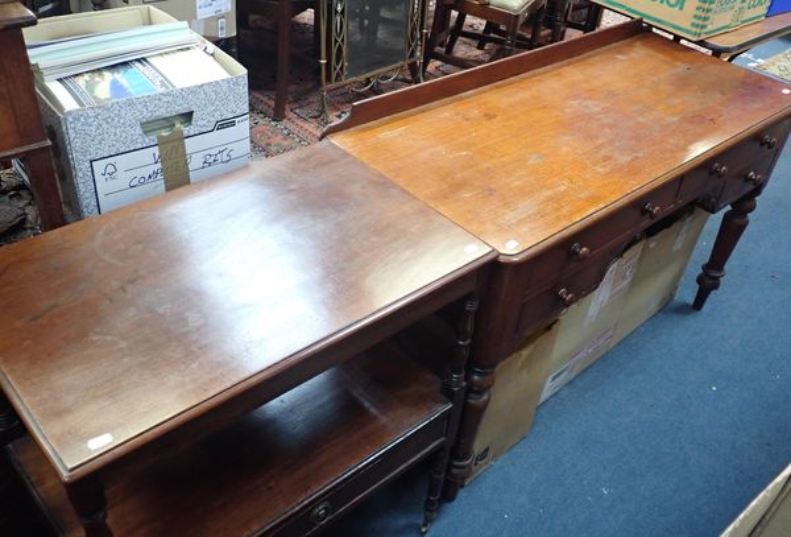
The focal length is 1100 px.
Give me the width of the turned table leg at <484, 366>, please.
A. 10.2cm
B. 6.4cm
B
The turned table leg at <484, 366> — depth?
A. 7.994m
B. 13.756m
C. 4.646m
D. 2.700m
D
